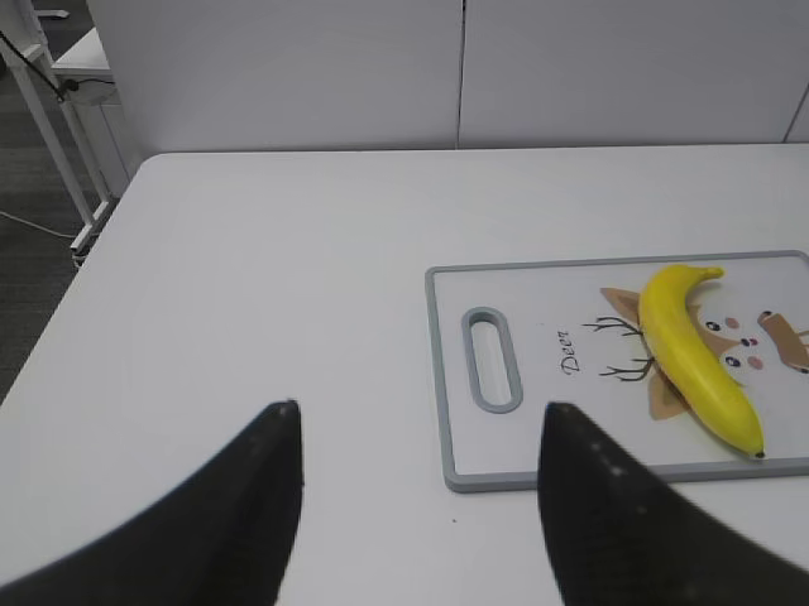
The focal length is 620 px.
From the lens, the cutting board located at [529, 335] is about 54 centimeters away.
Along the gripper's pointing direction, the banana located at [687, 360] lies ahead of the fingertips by 32 centimeters.
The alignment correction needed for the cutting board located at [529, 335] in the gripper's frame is 10 centimeters right and 16 centimeters down.
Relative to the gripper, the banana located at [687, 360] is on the right.
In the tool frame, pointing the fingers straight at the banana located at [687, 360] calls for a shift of 20 centimeters right and 15 centimeters down.
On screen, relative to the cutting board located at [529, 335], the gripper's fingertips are lower.
